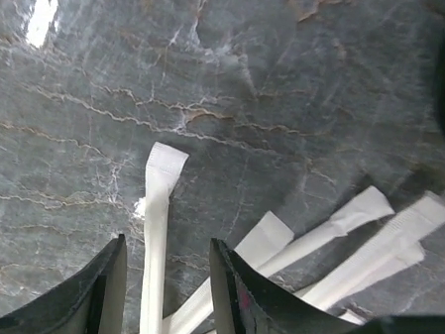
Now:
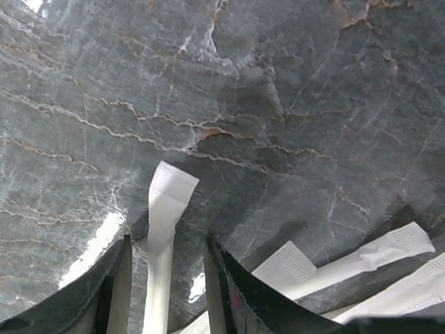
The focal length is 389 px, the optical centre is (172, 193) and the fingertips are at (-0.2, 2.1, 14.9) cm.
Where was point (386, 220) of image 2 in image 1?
[350, 189]
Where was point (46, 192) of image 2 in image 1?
[54, 176]
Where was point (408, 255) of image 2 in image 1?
[372, 218]
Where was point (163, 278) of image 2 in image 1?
[158, 259]
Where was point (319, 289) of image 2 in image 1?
[299, 259]
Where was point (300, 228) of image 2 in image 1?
[278, 200]
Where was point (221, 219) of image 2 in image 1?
[209, 195]
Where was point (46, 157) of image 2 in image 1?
[55, 142]
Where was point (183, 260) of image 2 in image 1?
[177, 238]
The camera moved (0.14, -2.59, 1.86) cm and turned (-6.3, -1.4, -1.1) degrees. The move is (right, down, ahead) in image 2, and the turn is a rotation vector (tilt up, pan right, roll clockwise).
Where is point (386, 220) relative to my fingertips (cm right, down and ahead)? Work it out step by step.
Match in image 1: (350, 189)
Lens distortion: small
Without the rotation = (350, 189) rotated by (6.3, 1.4, 1.1) degrees = (363, 149)
Parallax in y = 149 - 220 = -71 px
Pixels from centre = 149 - 193 = -44 px
Depth = (focal length * move down - pixels from centre * move ahead) / parallax = (389 * (-2.59) - (-44) * 1.86) / (-71) = (-1007.51 - (-81.84)) / (-71) = -925.67 / (-71) = 13.0 cm
Right of the camera = (x - centre x) * depth / focal length = (386 - 172) * 13.0 / 389 = 7.2 cm
Down from the camera = (y - centre y) * depth / focal length = (220 - 193) * 13.0 / 389 = 0.9 cm
Offset = (right, down, depth) - fingertips = (7.2, 0.9, 13.0) - (-0.2, 2.1, 14.9) = (7.4, -1.2, -1.9) cm
If I closed now, would that point be between the fingertips? no
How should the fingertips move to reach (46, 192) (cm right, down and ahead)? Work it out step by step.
Match in image 1: (54, 176)
Lens distortion: small
Without the rotation = (54, 176) rotated by (6.3, 1.4, 1.1) degrees = (64, 131)
Parallax in y = 131 - 192 = -61 px
Pixels from centre = 131 - 193 = -62 px
Depth = (focal length * move down - pixels from centre * move ahead) / parallax = (389 * (-2.59) - (-62) * 1.86) / (-61) = (-1007.51 - (-115.32)) / (-61) = -892.19 / (-61) = 14.6 cm
Right of the camera = (x - centre x) * depth / focal length = (46 - 172) * 14.6 / 389 = -4.7 cm
Down from the camera = (y - centre y) * depth / focal length = (192 - 193) * 14.6 / 389 = 0.0 cm
Offset = (right, down, depth) - fingertips = (-4.7, 0.0, 14.6) - (-0.2, 2.1, 14.9) = (-4.5, -2.1, -0.3) cm
If I closed now, would that point be between the fingertips? maybe
